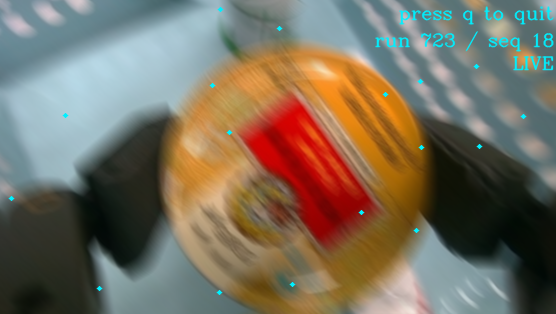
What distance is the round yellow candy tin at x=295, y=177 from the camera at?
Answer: The distance between the lens and the round yellow candy tin at x=295, y=177 is 2.9in.
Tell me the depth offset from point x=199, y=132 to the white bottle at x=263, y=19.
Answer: The additional distance from the camera to the white bottle at x=263, y=19, beyond point x=199, y=132, is 2.7in.
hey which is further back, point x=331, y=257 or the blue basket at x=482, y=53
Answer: Of the two, point x=331, y=257 and the blue basket at x=482, y=53, the farther is the blue basket at x=482, y=53.
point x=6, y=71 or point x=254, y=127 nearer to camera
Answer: The nearer to the camera, of point x=6, y=71 and point x=254, y=127, is point x=254, y=127.
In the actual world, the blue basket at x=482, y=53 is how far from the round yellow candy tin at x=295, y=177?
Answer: The round yellow candy tin at x=295, y=177 lies at a distance from the blue basket at x=482, y=53 of about 4.0in.
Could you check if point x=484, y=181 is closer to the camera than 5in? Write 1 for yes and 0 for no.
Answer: 1
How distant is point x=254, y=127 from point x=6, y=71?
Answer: The distance of point x=6, y=71 from point x=254, y=127 is about 6.5in.
